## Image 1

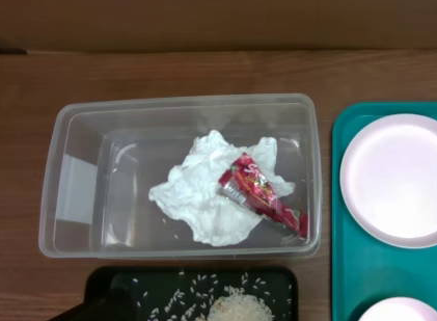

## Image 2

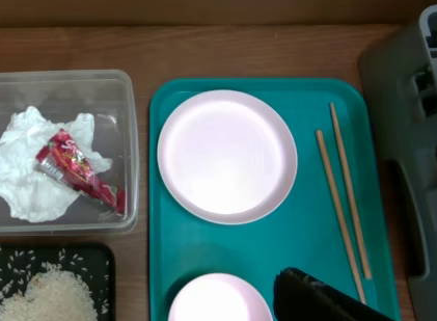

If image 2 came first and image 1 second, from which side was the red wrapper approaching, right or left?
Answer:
Left.
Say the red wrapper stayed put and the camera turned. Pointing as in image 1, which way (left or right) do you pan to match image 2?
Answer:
Right.
